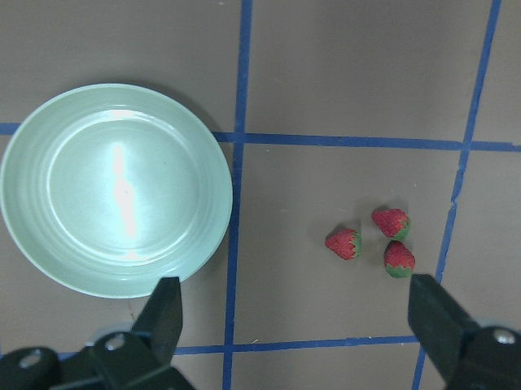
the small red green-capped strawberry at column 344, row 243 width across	3.1 centimetres
